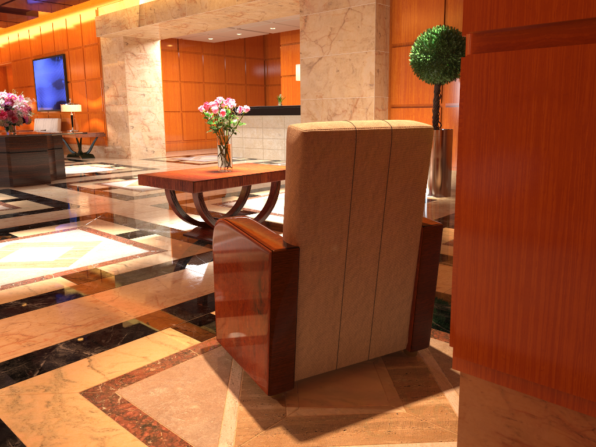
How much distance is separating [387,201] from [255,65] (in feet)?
48.8

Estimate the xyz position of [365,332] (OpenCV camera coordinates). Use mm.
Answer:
(251, 485, 1928)

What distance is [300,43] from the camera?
7598 mm

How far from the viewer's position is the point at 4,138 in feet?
23.9

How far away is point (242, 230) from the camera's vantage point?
1.84 m

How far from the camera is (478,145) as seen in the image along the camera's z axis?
47.6 inches

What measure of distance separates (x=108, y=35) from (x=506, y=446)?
12.0 metres

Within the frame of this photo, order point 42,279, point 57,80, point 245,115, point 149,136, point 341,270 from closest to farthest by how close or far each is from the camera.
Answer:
point 341,270
point 42,279
point 245,115
point 149,136
point 57,80

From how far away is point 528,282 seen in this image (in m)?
1.17

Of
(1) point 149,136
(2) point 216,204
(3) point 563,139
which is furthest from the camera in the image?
(1) point 149,136

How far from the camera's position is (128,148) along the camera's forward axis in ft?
39.3

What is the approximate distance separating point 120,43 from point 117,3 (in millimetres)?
862

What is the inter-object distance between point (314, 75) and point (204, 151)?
23.1 feet

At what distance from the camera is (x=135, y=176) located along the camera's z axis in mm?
8464

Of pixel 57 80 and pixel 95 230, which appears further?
pixel 57 80

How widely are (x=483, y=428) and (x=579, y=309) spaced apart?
0.44 metres

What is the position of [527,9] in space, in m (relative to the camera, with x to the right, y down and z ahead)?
(0.49, -0.41, 1.10)

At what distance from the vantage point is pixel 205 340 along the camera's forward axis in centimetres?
230

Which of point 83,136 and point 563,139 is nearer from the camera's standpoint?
point 563,139

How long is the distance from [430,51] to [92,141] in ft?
32.4

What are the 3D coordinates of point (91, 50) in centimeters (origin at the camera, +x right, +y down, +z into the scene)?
(-499, -368, 1244)

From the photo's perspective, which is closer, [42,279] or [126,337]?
[126,337]

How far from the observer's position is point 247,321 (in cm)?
186
